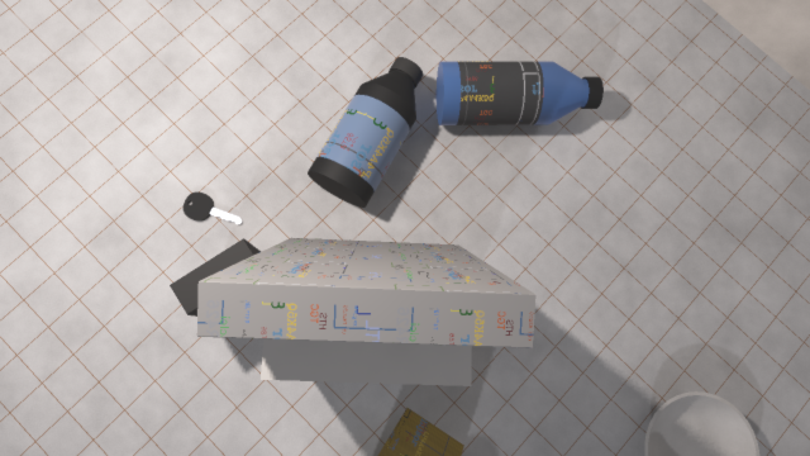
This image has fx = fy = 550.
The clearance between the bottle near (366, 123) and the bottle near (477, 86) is 1.5 centimeters.
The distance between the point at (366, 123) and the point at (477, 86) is 10.5 centimeters.
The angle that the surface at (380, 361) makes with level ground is 0 degrees.
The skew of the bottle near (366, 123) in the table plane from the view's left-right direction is 62 degrees.
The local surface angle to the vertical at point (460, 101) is 50 degrees.
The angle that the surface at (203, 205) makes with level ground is 0 degrees.
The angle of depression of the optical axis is 78 degrees.
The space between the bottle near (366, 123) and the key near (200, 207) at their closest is 7.6 centimeters.
